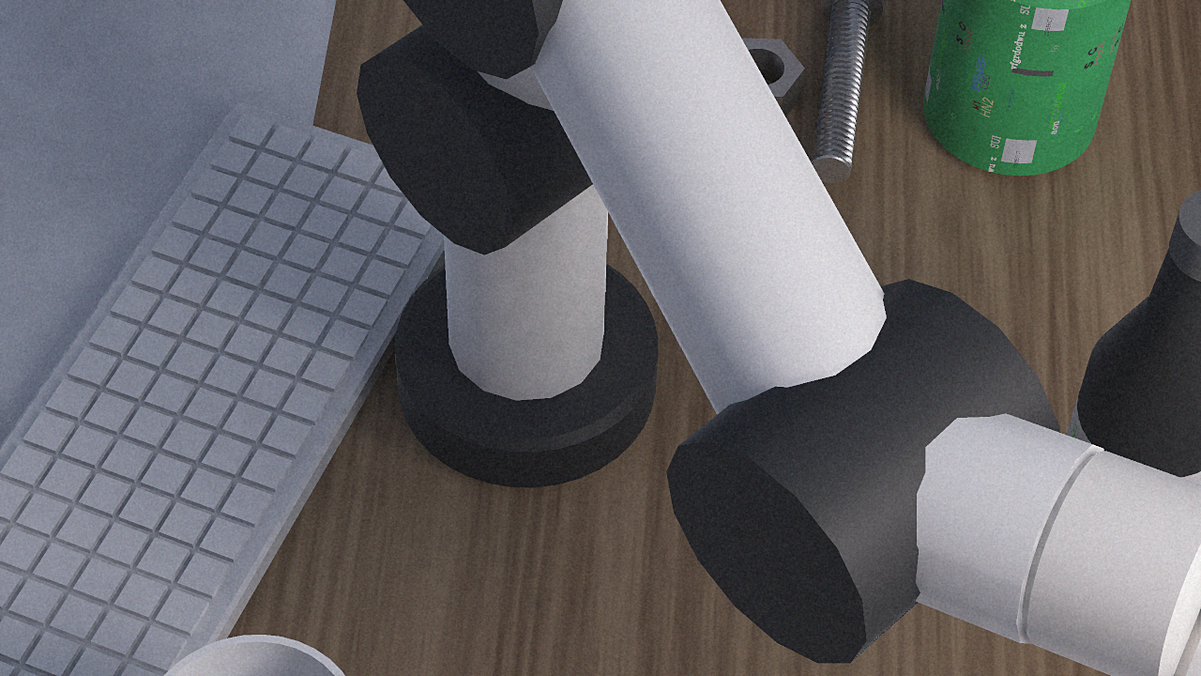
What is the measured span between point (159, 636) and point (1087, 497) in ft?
1.36

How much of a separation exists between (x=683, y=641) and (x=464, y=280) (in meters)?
0.17

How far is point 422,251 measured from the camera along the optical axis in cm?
111.0

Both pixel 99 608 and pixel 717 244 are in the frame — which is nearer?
pixel 717 244

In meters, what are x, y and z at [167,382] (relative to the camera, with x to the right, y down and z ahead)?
(-0.189, 0.019, 1.058)

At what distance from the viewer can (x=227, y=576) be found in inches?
39.48

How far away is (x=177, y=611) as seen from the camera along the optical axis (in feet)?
3.24

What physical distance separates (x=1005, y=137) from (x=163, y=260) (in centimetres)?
39.4

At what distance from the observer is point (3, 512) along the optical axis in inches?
40.00

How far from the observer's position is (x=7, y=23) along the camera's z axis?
1.21 meters

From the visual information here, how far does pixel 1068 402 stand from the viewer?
1.08m

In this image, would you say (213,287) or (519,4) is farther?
(213,287)

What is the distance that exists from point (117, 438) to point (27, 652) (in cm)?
10.8

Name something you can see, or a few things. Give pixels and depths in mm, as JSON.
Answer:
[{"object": "bolt", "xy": [842, 85], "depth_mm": 1165}]

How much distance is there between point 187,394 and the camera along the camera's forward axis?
1055 millimetres

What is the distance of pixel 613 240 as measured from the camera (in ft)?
3.72

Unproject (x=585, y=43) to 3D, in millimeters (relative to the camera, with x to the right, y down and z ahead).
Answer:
(-5, -97, 798)

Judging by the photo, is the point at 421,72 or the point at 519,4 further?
the point at 421,72
